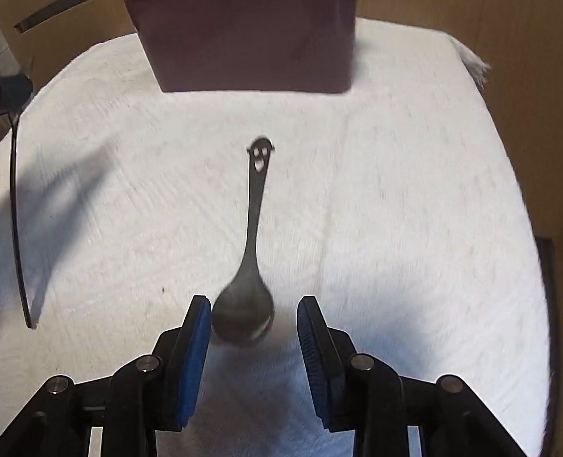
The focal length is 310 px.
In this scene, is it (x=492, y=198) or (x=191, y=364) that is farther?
(x=492, y=198)

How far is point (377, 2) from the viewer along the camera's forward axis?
1.025ft

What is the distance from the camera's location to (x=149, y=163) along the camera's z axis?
7.90 inches

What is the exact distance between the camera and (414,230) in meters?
0.153

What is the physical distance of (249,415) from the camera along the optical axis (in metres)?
0.111

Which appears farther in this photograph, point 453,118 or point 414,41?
point 414,41

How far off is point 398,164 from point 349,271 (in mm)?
81

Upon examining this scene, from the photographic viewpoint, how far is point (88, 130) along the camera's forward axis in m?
0.239

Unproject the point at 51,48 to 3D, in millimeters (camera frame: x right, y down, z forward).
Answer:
(-484, -392, 439)

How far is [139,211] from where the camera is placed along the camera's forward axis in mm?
176

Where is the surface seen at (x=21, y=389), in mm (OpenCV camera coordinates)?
(-148, 96, 111)

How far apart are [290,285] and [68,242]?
0.482ft

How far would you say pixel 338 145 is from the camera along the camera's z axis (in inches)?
7.61

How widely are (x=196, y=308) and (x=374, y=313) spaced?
7.8cm

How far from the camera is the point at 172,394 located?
6.8 cm

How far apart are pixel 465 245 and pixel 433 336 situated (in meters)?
0.055

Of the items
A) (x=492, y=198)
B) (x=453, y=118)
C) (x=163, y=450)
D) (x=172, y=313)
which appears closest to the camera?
(x=163, y=450)

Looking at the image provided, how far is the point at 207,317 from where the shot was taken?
0.361ft

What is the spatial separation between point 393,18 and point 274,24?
25.6 cm

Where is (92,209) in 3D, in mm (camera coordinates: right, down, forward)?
(-128, -13, 181)

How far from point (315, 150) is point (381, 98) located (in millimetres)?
84

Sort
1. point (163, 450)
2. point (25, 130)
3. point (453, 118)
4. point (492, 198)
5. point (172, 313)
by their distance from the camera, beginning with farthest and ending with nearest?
point (25, 130) → point (453, 118) → point (492, 198) → point (172, 313) → point (163, 450)

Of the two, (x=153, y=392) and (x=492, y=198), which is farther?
(x=492, y=198)
